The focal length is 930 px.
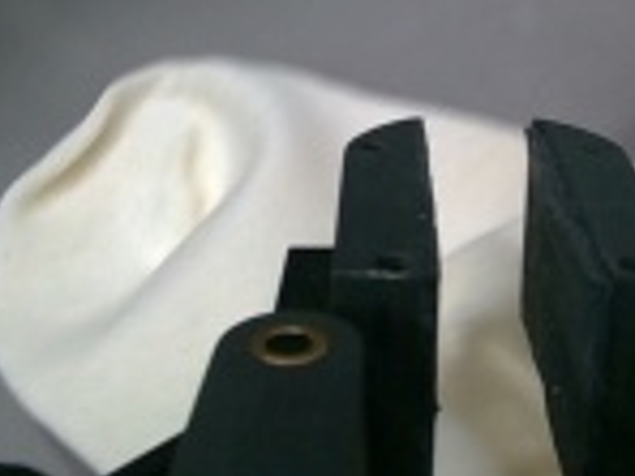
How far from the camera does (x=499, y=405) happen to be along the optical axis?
11.9cm

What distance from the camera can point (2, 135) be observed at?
0.21 m

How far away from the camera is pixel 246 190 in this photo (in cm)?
15.6

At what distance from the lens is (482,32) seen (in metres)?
0.18

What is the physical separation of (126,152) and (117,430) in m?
0.06

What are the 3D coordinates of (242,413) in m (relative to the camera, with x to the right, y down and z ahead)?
(-0.005, 0.012, 0.065)

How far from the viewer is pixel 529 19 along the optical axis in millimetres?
178

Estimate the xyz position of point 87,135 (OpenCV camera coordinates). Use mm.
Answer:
(-43, -20, 181)

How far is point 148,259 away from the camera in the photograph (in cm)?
16.6

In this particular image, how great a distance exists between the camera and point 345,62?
189 millimetres

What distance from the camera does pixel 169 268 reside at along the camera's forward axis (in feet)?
0.50

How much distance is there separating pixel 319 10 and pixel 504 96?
1.93 inches

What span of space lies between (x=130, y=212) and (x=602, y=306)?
0.12 meters

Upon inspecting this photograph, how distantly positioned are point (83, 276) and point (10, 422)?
0.101ft

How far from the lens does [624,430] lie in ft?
0.24

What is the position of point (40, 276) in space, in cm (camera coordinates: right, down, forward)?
(-4.8, 0.6, 16.8)

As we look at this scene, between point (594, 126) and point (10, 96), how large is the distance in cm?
13.2

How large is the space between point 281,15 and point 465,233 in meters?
0.08
